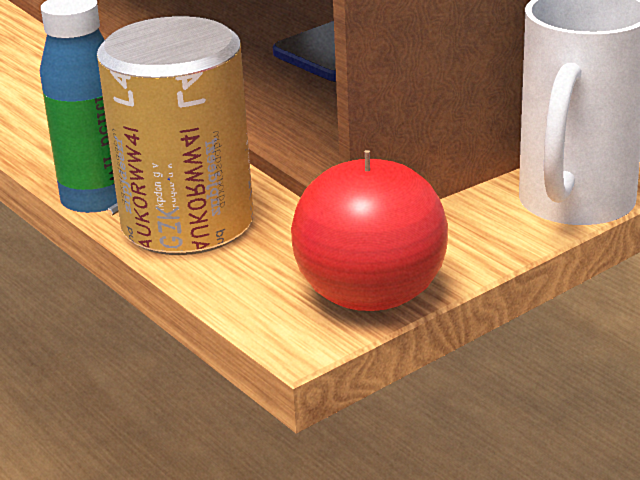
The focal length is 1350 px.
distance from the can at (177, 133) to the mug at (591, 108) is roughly 21.4 centimeters
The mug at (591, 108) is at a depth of 69.7 centimeters.
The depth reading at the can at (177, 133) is 68.3 centimeters.
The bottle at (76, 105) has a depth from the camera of 73.4 centimeters.
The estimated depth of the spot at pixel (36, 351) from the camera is 172.7 centimeters.
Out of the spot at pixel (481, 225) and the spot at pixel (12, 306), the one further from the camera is the spot at pixel (12, 306).
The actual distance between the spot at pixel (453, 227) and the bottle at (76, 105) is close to 21.6 centimeters.
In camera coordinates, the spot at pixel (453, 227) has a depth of 73.7 centimeters.
